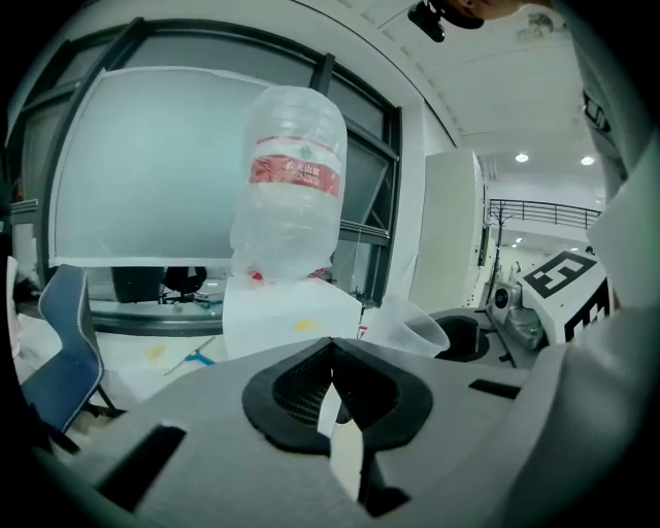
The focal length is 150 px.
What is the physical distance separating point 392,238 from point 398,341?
1.433m

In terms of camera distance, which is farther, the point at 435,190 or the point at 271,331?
the point at 435,190

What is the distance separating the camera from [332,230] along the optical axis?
0.363 metres

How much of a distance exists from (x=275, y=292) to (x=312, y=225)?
0.526ft

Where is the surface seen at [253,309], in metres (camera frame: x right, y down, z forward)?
(-0.134, 0.085, 0.254)

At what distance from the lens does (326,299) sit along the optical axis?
0.342m

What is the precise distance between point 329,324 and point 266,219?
0.807 ft

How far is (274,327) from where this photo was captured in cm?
25.5

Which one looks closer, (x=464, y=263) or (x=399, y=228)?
(x=464, y=263)

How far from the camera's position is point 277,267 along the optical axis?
1.039 ft

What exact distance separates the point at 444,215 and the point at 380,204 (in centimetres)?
63.3

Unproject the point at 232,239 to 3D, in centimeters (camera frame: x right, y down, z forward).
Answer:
(-20.5, -4.7, 30.0)

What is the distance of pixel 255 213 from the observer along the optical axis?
265 millimetres

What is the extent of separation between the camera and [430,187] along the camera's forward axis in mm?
1112

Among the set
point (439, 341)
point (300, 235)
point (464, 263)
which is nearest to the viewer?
point (439, 341)

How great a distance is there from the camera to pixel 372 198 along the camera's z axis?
1512 mm

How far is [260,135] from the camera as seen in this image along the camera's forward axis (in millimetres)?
249
